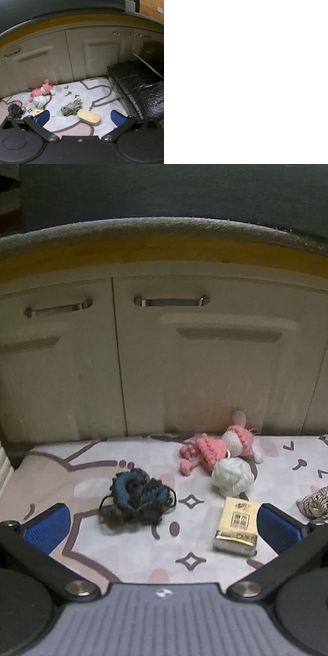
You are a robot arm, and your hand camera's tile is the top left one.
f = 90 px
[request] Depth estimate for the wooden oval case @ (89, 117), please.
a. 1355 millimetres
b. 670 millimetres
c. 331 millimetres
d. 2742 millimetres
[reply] c.
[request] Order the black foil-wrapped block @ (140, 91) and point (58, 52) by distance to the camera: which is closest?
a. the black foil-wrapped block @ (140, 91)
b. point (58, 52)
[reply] a.
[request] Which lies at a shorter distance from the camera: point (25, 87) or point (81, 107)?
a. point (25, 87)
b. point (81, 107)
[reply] b.
